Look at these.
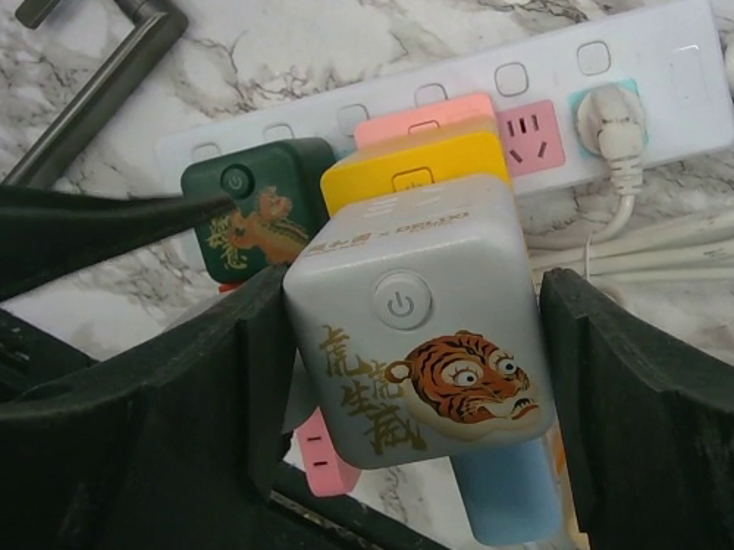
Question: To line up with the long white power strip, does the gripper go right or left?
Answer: right

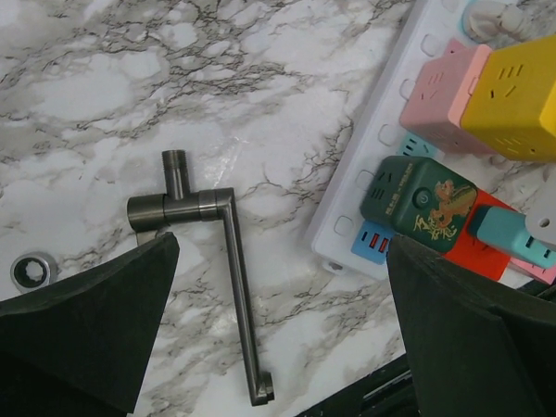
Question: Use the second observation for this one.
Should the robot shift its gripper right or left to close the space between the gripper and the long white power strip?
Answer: right

